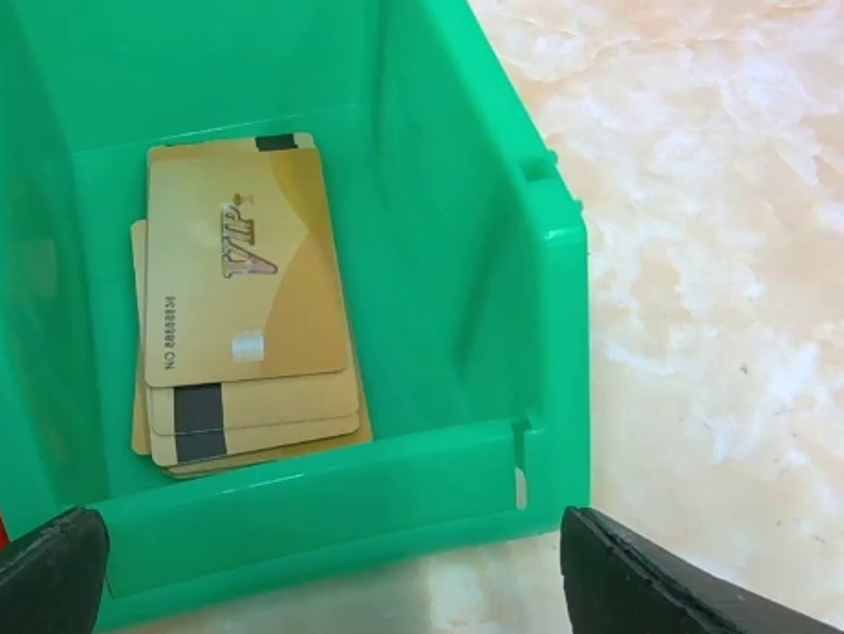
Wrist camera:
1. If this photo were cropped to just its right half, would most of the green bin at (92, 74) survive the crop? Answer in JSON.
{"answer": "no"}
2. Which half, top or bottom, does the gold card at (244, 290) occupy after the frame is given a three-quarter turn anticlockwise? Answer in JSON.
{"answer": "top"}
